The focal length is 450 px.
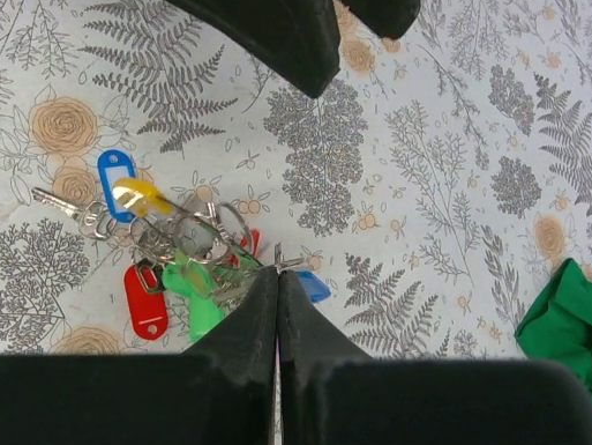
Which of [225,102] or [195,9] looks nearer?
[195,9]

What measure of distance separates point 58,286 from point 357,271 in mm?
206

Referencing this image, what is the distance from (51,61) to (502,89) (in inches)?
15.55

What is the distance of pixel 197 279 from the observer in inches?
11.89

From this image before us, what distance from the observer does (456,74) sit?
42.4 cm

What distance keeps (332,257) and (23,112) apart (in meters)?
0.229

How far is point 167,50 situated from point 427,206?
239 mm

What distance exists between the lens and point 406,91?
39.7 cm

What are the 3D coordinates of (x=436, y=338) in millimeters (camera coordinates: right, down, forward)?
(113, 93, 365)

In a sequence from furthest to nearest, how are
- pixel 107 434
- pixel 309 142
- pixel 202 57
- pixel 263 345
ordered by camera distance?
pixel 309 142, pixel 202 57, pixel 263 345, pixel 107 434

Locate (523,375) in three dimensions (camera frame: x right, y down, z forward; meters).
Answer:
(0.017, 0.011, 0.033)

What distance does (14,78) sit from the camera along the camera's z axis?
27.5 cm

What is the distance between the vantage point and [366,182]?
364 millimetres

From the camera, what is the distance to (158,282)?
11.21 inches

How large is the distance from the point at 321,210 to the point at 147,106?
0.145 metres

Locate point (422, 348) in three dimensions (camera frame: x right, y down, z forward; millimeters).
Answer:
(100, 99, 359)

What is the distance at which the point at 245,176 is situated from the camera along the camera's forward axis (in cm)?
32.4

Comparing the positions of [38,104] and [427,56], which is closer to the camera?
[38,104]

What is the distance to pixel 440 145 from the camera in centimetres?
40.2

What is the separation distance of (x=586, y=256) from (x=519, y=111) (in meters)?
0.157

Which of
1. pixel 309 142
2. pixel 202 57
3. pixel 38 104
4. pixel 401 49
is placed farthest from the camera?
pixel 401 49

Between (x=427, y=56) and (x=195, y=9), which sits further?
(x=427, y=56)

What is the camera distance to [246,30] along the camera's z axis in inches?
4.00
